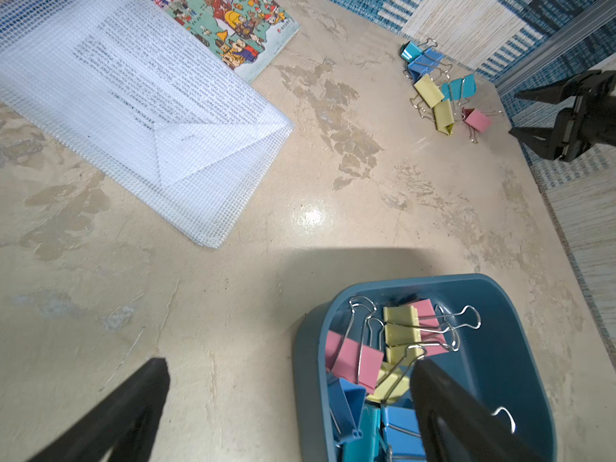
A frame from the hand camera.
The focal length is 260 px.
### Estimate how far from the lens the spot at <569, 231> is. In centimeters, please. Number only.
57.4

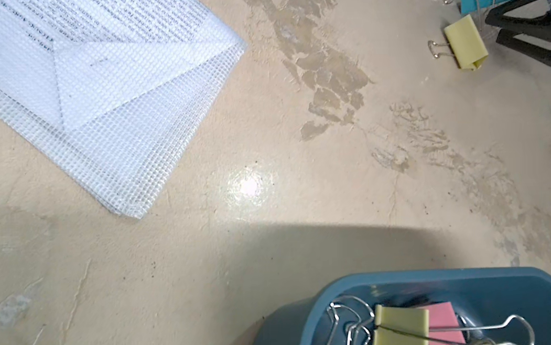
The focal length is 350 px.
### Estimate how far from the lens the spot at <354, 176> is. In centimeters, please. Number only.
31.6

